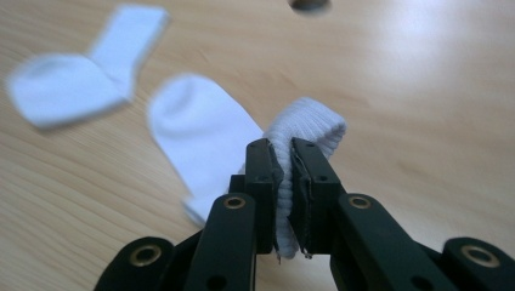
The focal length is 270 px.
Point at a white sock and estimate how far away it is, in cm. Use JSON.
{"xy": [67, 86], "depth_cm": 26.1}
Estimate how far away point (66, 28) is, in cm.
32.2
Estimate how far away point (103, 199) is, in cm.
21.0
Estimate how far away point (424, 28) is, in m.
0.26
